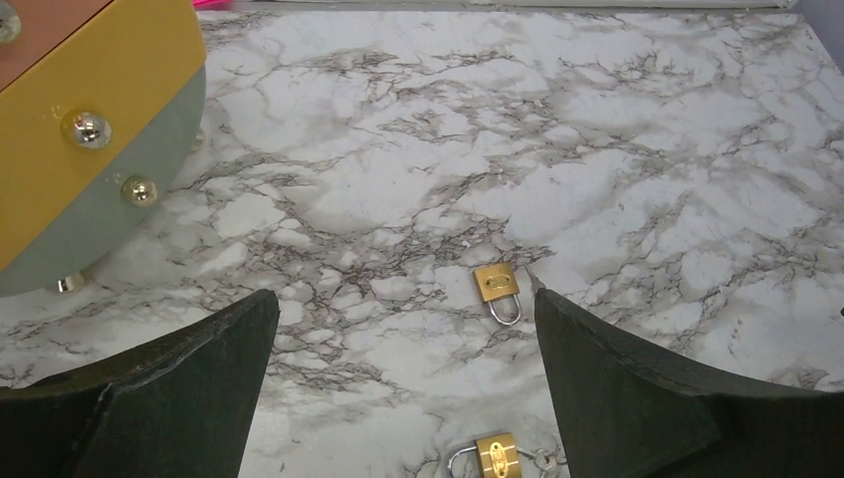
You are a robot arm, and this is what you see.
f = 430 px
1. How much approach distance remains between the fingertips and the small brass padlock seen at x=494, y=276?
15.0 centimetres
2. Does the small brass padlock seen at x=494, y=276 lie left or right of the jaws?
right
